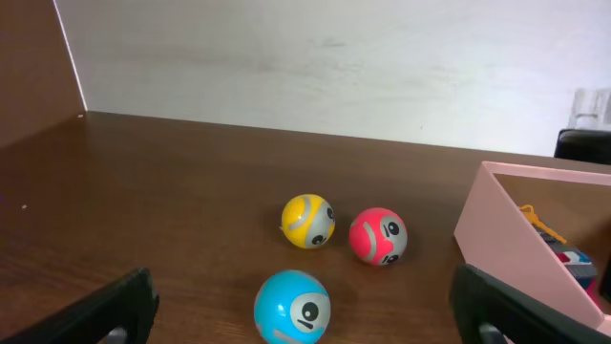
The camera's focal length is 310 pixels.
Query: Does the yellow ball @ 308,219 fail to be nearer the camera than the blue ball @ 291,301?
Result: yes
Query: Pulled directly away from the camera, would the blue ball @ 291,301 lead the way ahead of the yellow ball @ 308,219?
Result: no
